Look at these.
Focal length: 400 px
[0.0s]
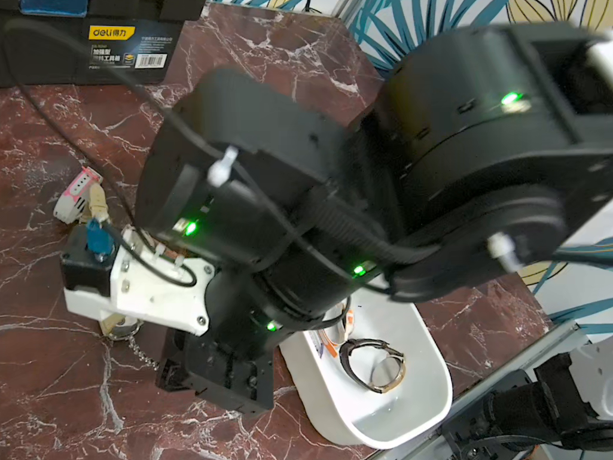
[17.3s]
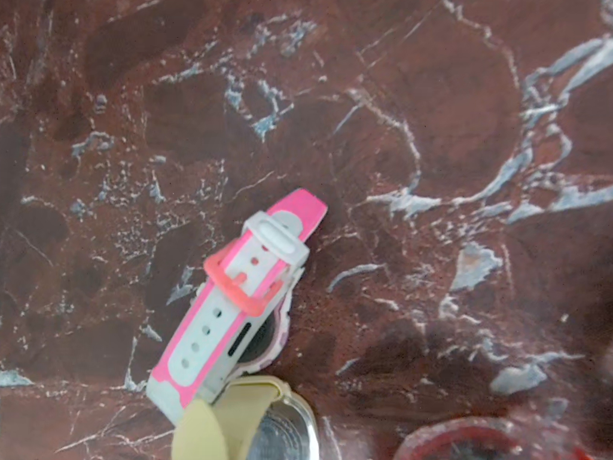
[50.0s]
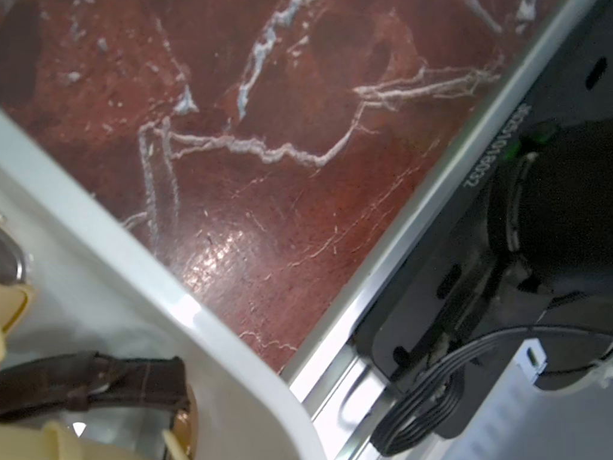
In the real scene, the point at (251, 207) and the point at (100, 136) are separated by 55 mm, point to point.
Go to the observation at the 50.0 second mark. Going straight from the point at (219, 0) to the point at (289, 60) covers 30 mm.
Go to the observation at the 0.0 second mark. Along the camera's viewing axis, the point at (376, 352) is 517 mm out.
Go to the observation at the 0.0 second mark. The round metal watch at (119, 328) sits 344 mm from the camera.
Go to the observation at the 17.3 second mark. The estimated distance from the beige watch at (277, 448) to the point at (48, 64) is 166 mm.
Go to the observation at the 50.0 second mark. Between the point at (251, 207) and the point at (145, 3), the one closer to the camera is the point at (145, 3).
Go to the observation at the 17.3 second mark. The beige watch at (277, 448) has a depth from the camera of 130 mm.
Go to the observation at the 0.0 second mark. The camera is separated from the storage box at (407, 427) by 425 mm.
